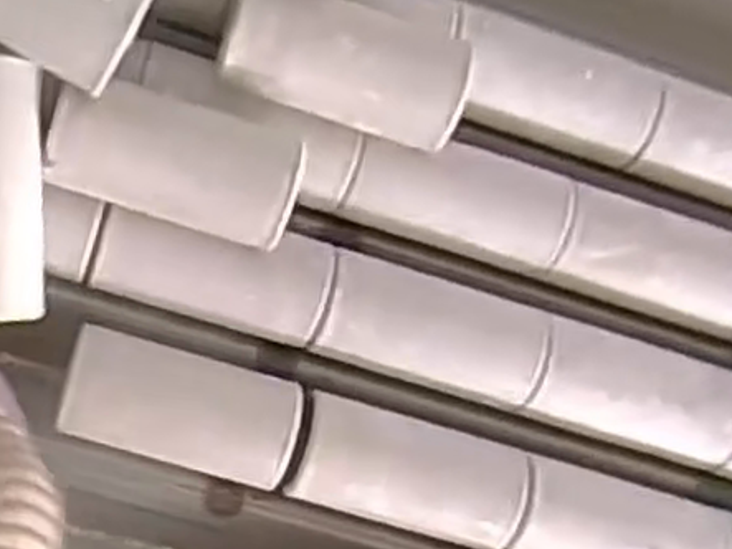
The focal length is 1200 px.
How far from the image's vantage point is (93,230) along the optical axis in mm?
408

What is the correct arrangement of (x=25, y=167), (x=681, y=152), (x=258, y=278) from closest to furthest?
(x=25, y=167)
(x=258, y=278)
(x=681, y=152)

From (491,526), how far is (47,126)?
20.8cm

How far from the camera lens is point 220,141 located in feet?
1.293

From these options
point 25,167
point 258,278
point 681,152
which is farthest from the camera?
point 681,152

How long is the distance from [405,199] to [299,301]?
2.18 inches

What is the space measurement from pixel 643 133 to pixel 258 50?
154mm

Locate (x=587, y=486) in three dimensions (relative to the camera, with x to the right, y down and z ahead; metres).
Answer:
(0.080, 0.077, 0.444)

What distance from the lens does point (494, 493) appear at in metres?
0.436

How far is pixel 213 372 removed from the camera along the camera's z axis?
1.371ft

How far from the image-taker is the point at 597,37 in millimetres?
526

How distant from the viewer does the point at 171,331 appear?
431 mm

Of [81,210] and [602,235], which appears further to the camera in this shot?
[602,235]

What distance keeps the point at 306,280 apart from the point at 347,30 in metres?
0.087

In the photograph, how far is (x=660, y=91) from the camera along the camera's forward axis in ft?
1.520

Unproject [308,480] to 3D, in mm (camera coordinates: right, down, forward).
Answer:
(-21, 73, 421)

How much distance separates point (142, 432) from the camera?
41.1cm

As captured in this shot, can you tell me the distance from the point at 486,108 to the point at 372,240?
6.5 centimetres

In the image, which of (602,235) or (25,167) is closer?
(25,167)

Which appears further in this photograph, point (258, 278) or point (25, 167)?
point (258, 278)

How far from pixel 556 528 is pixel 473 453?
0.133 ft

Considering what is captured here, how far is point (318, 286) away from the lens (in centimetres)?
42.7

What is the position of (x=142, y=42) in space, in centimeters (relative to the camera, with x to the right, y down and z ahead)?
(-7.8, -8.1, 41.8)
